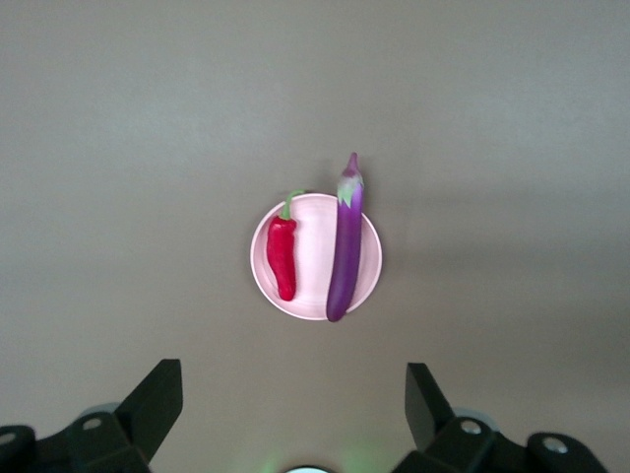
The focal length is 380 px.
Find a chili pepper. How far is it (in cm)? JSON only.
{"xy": [281, 236], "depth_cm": 55.6}
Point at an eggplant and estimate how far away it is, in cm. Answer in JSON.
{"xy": [345, 275], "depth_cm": 54.5}
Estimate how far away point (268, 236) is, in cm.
56.2
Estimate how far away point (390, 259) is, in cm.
60.6
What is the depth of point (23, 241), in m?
0.607
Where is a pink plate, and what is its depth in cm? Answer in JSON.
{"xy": [313, 211], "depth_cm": 58.7}
